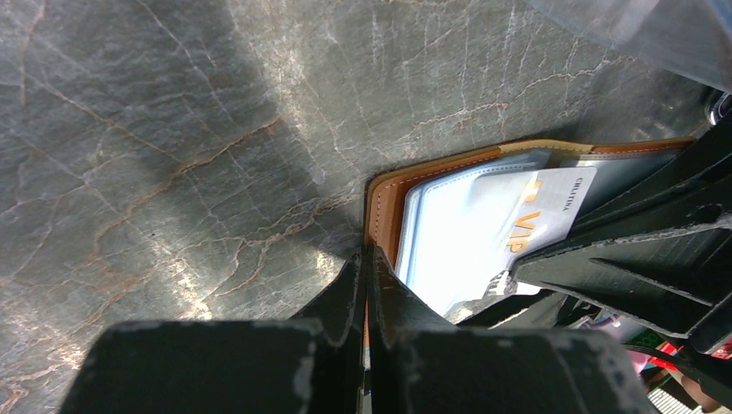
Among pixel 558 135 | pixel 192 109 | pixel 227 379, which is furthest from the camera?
pixel 558 135

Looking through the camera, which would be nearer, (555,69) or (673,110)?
(555,69)

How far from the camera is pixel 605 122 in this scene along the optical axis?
0.178 m

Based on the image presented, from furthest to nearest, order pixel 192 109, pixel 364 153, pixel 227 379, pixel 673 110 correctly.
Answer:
pixel 673 110, pixel 364 153, pixel 192 109, pixel 227 379

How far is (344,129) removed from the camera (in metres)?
0.111

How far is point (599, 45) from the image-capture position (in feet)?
0.465

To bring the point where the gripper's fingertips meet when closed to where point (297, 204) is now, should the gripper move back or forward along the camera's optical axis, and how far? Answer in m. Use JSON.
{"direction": "back", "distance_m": 0.029}

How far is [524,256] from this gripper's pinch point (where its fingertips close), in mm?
89

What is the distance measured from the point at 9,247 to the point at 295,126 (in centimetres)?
7.4

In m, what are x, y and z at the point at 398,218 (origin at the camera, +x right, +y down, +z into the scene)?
(0.010, 0.004, 0.145)

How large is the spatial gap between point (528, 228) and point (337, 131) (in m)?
0.113

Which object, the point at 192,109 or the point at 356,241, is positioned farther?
the point at 356,241

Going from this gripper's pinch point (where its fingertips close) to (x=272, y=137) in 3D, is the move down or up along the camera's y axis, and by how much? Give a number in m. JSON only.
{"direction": "up", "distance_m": 0.038}

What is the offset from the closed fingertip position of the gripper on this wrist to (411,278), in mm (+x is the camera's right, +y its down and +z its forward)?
(19, 12, 14)

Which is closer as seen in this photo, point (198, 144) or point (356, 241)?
point (198, 144)

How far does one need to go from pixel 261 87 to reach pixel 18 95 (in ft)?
0.152

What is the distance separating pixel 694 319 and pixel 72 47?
237mm

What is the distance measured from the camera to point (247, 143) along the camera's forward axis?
0.327 ft

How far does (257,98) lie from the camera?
0.307 ft

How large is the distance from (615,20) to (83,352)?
216 millimetres

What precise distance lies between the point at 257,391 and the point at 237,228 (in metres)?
0.092

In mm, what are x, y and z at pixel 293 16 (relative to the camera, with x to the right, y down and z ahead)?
(-18, -44, 86)

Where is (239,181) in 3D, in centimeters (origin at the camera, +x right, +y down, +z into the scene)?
(-3.8, -0.8, 10.6)

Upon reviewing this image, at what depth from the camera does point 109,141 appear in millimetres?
84

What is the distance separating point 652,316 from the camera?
17.6 cm

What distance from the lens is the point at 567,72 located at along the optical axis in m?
0.142

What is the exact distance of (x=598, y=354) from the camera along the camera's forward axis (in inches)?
1.24
